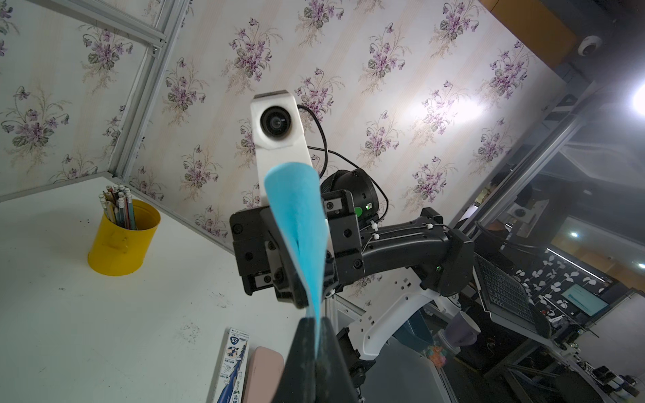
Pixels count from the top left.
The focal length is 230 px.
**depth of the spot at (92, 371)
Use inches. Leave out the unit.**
13.3

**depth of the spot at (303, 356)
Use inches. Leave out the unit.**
2.9

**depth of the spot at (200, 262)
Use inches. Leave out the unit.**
24.3

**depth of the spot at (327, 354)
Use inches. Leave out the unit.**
2.9

